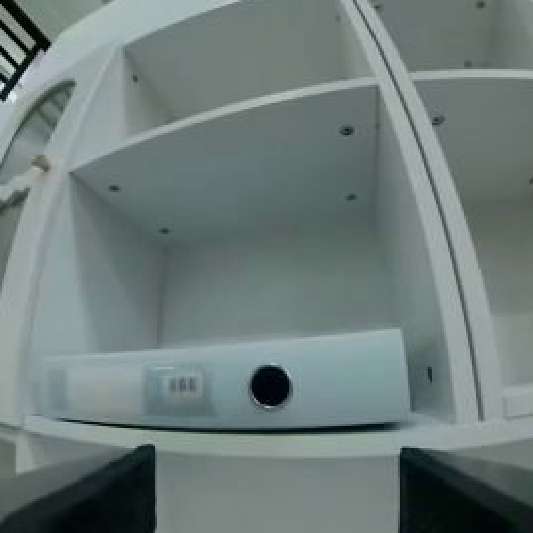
I need the width of the binder. -> around 6.2 centimetres
Estimate the distance from the camera to the binder. -> around 20.1 centimetres
